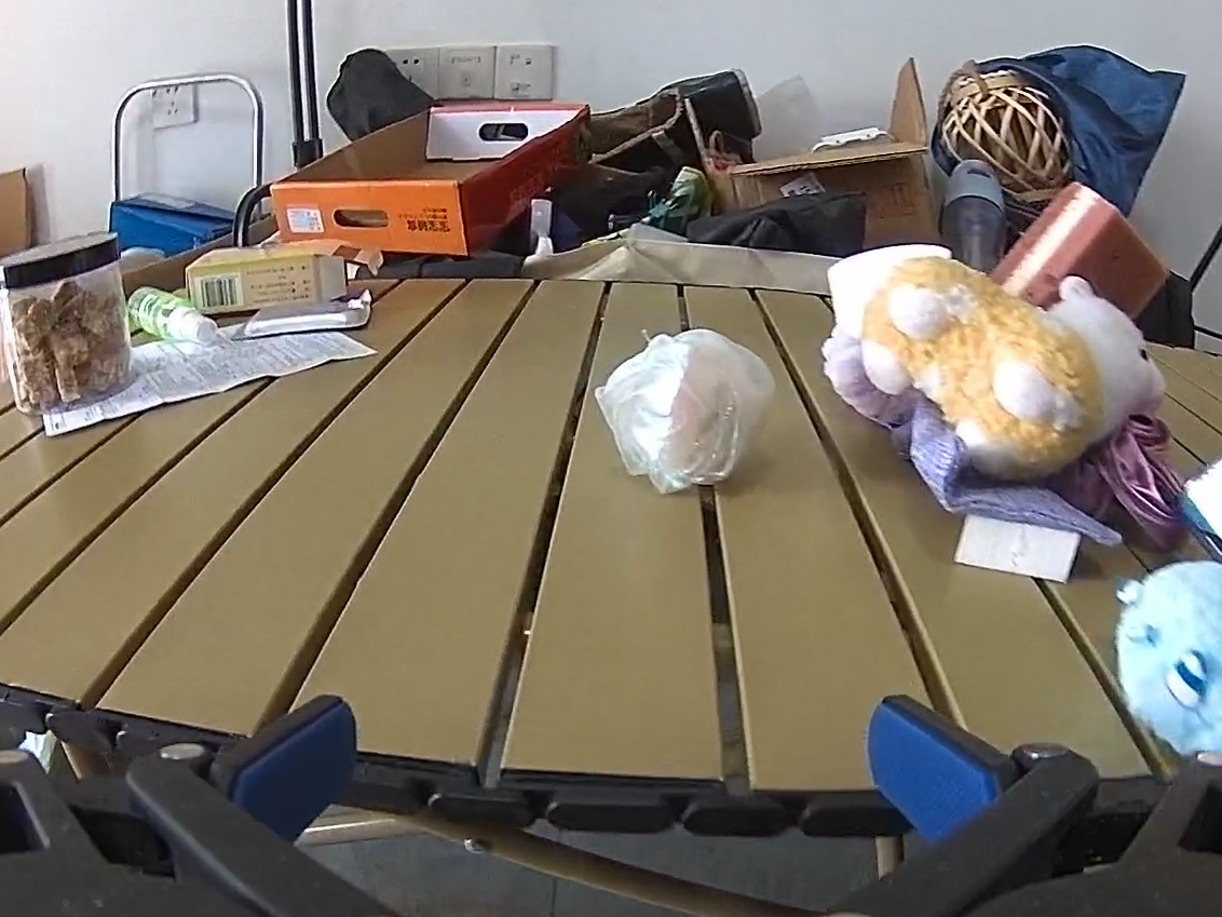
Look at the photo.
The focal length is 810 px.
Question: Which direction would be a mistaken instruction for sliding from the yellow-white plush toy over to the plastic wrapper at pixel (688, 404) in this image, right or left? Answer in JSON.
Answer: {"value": "right"}

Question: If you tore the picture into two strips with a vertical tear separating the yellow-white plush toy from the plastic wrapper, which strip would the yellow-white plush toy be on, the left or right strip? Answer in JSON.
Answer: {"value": "right"}

